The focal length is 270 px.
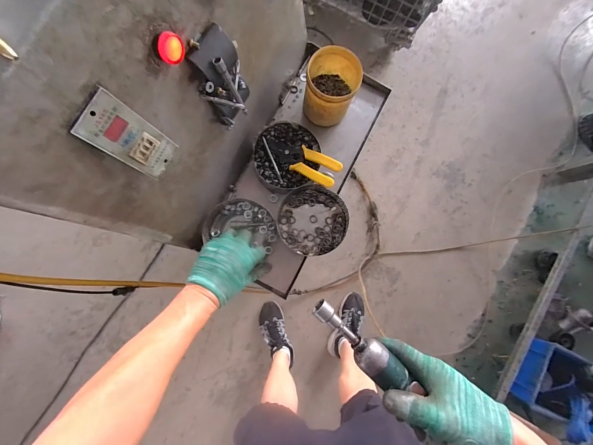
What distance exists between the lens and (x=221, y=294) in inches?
17.45

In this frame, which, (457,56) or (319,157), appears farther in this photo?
(457,56)

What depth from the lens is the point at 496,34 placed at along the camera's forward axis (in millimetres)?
1567

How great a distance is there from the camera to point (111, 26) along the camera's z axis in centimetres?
24.2

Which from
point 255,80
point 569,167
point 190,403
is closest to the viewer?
point 255,80

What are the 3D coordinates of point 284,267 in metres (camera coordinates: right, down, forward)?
(-0.024, 0.091, 0.540)

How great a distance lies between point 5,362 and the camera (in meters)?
1.117

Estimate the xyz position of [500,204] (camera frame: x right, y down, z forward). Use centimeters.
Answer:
(103.0, -9.0, 134.2)

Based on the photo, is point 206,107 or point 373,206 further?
point 373,206

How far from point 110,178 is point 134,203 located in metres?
0.048

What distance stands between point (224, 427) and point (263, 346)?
399mm

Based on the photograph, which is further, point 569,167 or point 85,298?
point 569,167

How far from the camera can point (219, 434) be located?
3.904 feet

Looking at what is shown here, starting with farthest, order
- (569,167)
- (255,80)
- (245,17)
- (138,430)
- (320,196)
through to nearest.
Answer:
(569,167) → (320,196) → (255,80) → (245,17) → (138,430)

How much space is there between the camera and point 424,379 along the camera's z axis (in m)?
0.315

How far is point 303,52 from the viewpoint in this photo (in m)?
0.577

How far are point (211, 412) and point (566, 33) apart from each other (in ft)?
9.132

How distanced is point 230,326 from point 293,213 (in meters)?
0.862

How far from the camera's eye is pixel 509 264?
136.5 cm

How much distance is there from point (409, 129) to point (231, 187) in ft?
3.942

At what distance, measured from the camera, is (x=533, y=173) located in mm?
1374

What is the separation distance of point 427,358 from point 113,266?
1.276 meters

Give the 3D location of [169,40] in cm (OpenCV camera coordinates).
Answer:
(-13.4, -19.3, 28.2)
